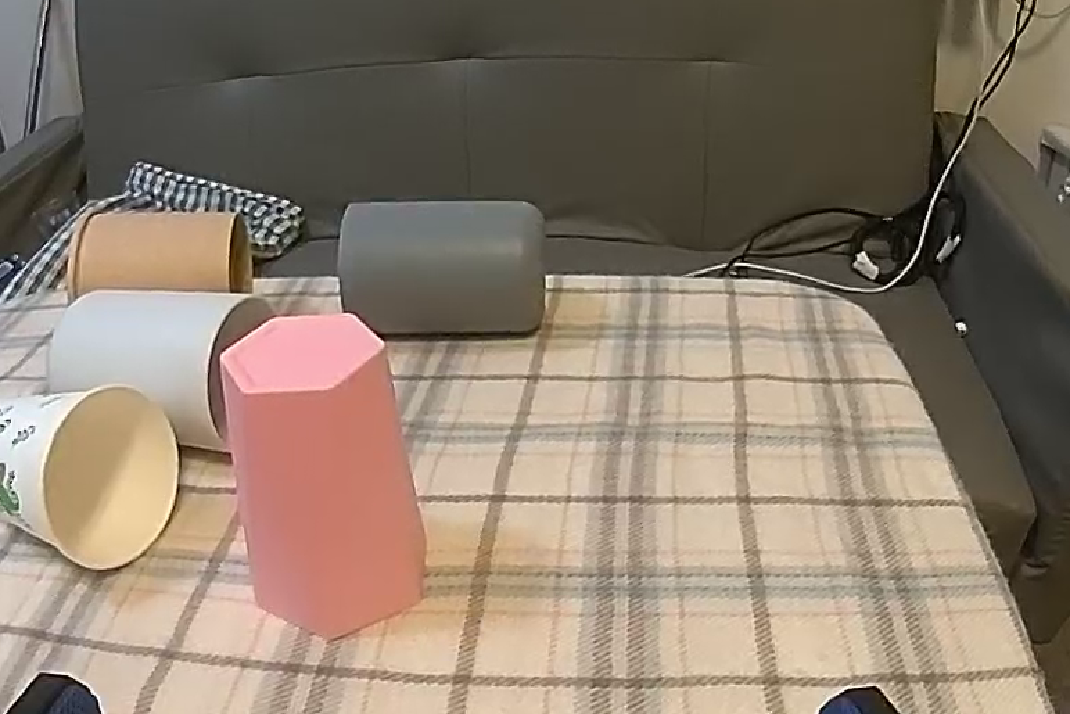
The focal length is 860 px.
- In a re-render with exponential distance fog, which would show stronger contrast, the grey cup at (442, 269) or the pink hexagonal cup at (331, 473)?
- The pink hexagonal cup.
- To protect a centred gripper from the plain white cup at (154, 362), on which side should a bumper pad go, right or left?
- Left.
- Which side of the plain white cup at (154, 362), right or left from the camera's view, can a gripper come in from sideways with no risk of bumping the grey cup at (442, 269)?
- Left.
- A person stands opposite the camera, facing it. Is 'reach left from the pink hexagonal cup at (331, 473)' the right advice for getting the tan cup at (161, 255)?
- No.
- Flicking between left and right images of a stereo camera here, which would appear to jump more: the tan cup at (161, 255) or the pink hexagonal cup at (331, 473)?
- The pink hexagonal cup.
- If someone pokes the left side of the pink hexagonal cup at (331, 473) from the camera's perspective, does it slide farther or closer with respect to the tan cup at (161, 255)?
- Farther.
